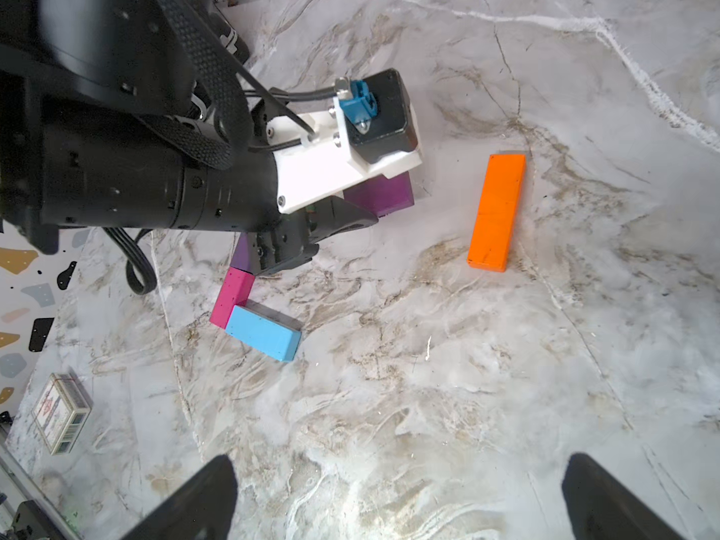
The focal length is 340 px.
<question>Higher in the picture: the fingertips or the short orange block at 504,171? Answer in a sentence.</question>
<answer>The short orange block at 504,171 is higher in the picture.</answer>
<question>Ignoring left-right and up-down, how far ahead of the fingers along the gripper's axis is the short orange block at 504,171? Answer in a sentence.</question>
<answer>Looking down the gripper's axis, the fingertips are behind the short orange block at 504,171 by 21.7cm.</answer>
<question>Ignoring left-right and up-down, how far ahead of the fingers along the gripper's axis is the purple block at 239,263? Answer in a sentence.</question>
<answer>Looking down the gripper's axis, the fingertips are behind the purple block at 239,263 by 27.2cm.</answer>
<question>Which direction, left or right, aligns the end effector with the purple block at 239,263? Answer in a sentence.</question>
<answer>The lateral correction needed for the purple block at 239,263 is to the left.</answer>
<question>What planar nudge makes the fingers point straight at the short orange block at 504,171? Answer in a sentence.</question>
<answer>Centering the claw on the short orange block at 504,171 means moving it 8.0cm right and 3.9cm up.</answer>
